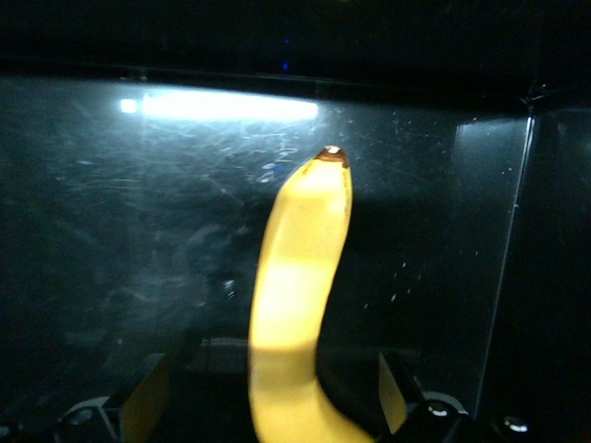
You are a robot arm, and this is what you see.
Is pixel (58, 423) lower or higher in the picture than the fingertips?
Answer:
lower
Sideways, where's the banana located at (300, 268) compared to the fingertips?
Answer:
right by 1.1 cm
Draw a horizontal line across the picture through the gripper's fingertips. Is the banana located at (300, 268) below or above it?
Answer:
above
